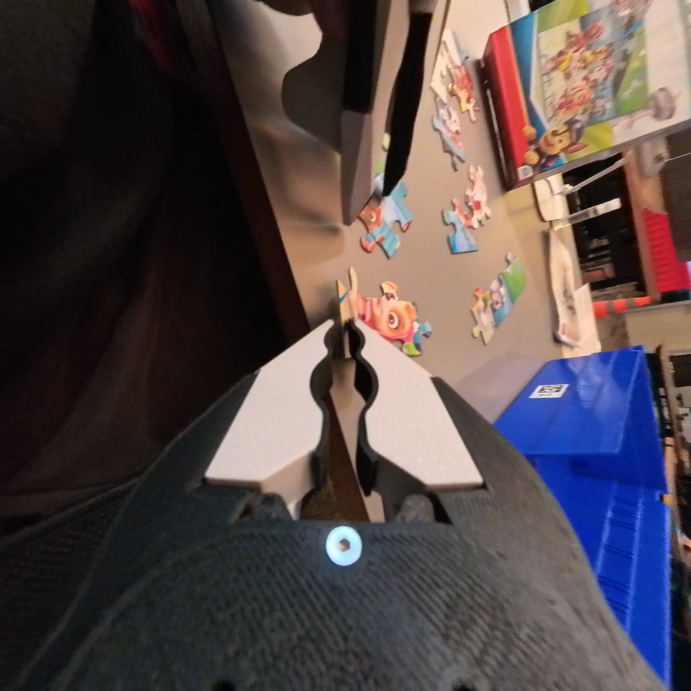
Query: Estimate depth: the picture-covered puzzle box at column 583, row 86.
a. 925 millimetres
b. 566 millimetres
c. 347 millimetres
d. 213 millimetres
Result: c. 347 millimetres
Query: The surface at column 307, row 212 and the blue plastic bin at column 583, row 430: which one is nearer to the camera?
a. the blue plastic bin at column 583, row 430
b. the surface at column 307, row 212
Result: b. the surface at column 307, row 212
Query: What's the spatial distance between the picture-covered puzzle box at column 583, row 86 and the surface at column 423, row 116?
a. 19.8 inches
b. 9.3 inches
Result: b. 9.3 inches
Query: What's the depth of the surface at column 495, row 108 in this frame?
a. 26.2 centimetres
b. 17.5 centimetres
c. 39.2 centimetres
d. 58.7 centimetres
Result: c. 39.2 centimetres
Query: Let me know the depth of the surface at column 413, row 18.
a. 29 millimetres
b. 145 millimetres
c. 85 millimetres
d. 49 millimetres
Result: b. 145 millimetres
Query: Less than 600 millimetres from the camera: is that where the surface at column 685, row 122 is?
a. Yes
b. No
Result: a. Yes
